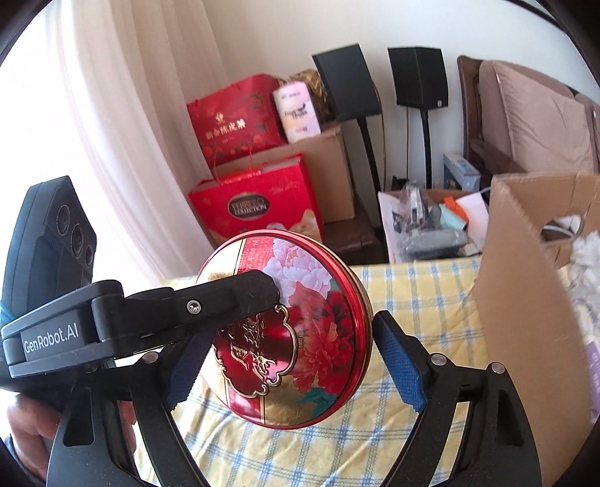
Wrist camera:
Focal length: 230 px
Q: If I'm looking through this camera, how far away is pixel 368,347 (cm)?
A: 9.4 cm
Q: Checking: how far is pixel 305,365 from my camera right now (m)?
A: 0.100 m
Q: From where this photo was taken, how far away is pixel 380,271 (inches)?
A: 10.8 in
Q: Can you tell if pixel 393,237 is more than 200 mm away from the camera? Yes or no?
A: Yes
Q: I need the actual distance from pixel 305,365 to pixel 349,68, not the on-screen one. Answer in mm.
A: 662 mm
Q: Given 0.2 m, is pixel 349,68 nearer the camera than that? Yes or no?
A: No
